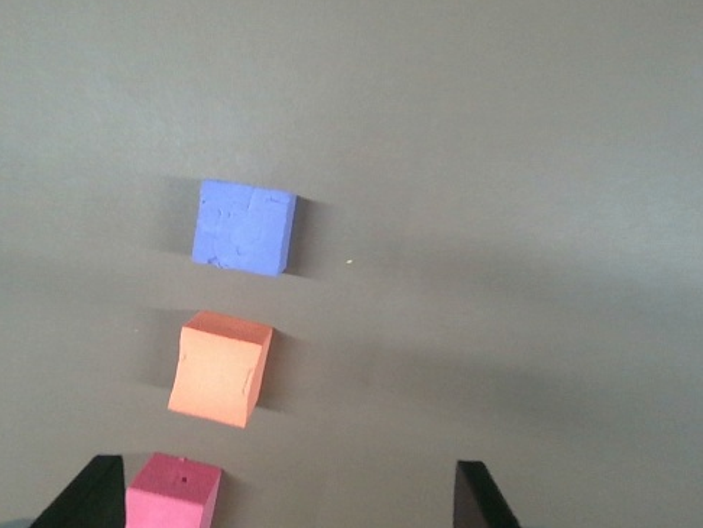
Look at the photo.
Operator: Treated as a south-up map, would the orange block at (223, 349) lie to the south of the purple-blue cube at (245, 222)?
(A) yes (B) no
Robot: B
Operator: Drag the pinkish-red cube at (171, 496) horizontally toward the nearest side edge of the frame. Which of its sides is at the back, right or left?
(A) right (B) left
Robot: A
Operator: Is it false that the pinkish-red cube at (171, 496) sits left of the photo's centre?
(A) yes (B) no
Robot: B
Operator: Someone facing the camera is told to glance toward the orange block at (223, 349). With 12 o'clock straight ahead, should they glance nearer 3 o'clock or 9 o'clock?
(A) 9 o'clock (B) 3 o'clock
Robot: B
